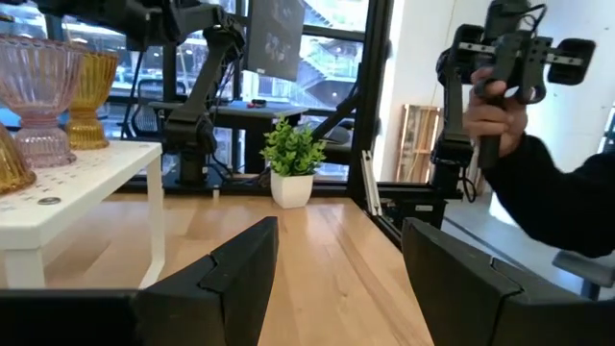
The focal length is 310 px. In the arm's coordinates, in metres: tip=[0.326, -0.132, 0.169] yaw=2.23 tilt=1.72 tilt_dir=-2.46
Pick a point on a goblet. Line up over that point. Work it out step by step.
Goblet: pixel (39, 61)
Spot straight below the gripper: below the image
Offset right in the image ≈ -0.208 m
Offset up in the image ≈ 0.123 m
Image right, in the arm's axes = (cos(yaw), sin(yaw)) = (cos(2.23), sin(2.23)) = (-0.612, 0.790)
Image up, in the arm's axes = (-sin(yaw), cos(yaw)) = (-0.790, -0.612)
Move = offset right × image right + offset up × image up = -0.208 × (-0.612, 0.790) + 0.123 × (-0.790, -0.612) = (0.030, -0.240) m
Target = tip + move = (0.326, -0.132) + (0.030, -0.240) = (0.356, -0.372) m
Distance to move = √(0.030² + (-0.240)²) = 0.242 m
Lined up before the move (within 0.02 m)? 0.242 ≥ 0.02, so no
